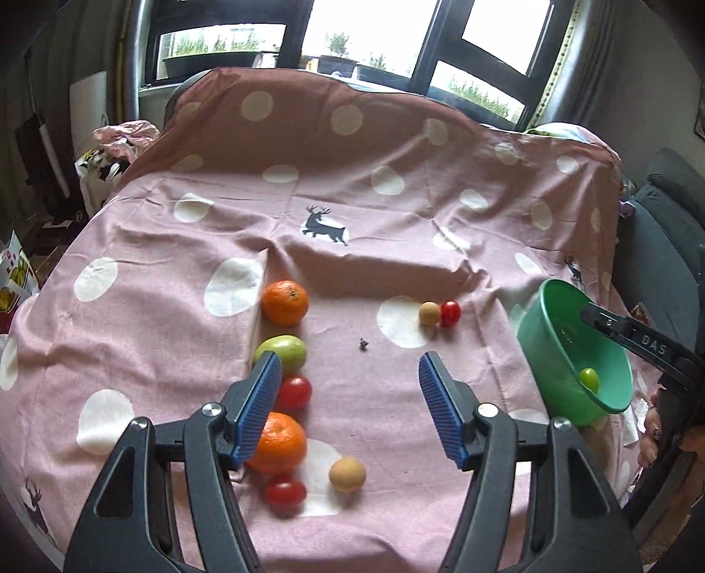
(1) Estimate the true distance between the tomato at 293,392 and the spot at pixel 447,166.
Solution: about 528 mm
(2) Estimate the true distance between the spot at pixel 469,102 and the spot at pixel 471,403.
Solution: about 1484 mm
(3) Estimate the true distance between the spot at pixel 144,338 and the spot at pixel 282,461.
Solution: about 170 mm
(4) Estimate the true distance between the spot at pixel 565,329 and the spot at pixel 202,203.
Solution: about 563 mm
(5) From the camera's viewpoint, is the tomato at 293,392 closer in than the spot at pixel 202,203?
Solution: yes
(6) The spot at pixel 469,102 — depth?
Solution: about 1044 mm
